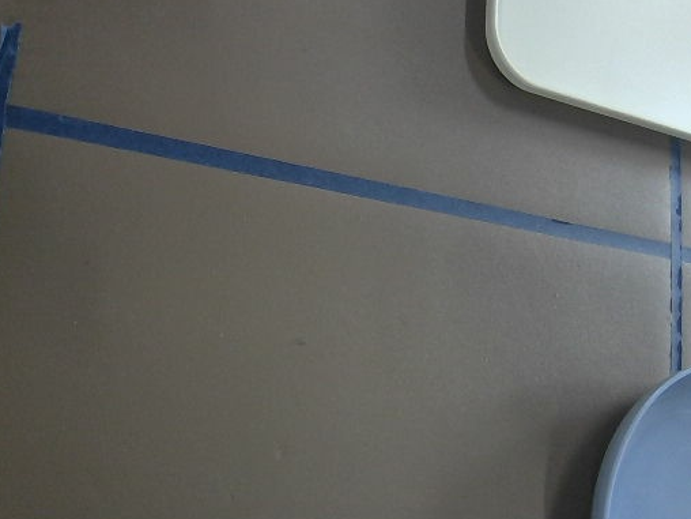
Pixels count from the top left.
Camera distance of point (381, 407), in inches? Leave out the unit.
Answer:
12.4
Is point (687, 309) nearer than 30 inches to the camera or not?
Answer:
yes
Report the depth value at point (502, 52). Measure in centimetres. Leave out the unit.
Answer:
36.6
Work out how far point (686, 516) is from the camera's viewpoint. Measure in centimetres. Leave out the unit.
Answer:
39.1
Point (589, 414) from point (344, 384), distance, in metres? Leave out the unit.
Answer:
0.160
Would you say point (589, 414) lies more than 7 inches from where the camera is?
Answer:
yes
